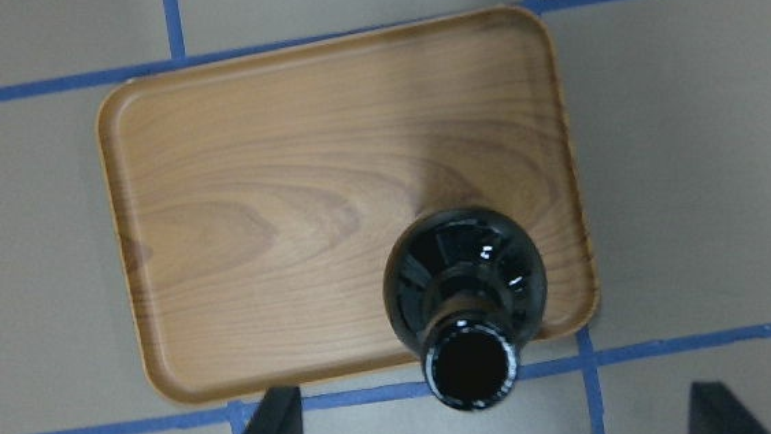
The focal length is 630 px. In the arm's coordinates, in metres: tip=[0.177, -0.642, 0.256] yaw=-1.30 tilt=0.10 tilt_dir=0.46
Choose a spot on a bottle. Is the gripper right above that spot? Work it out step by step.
Bottle: pixel (463, 278)
Spot straight below the gripper: (481, 339)
Gap right in the image ≈ -0.006 m
Gap up in the image ≈ 0.010 m
Image right, in the arm's axes = (cos(yaw), sin(yaw)) = (cos(-1.30), sin(-1.30)) = (0.267, -0.964)
Image up, in the arm's axes = (-sin(yaw), cos(yaw)) = (0.964, 0.267)
Move = gap right × image right + gap up × image up = -0.006 × (0.267, -0.964) + 0.010 × (0.964, 0.267) = (0.008, 0.008) m
Goal = tip + move = (0.177, -0.642) + (0.008, 0.008) = (0.185, -0.634) m
Length of the move = √(0.008² + 0.008²) = 0.011 m
Lined up (within 0.02 m)? 0.011 < 0.02, so yes
